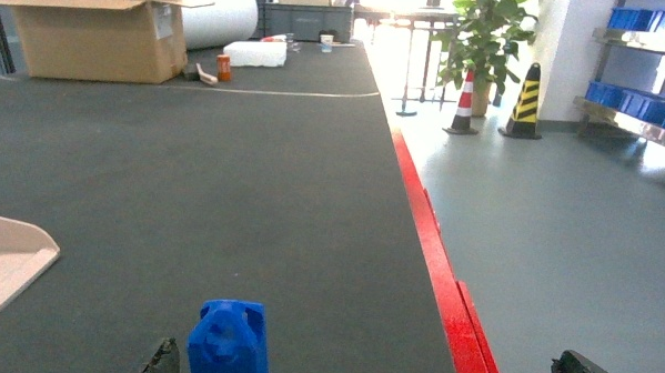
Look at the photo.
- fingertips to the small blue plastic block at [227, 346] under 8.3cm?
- No.
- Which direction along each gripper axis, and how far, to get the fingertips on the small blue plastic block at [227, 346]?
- 7.1cm to the left, 14.1cm down and 13.3cm forward.
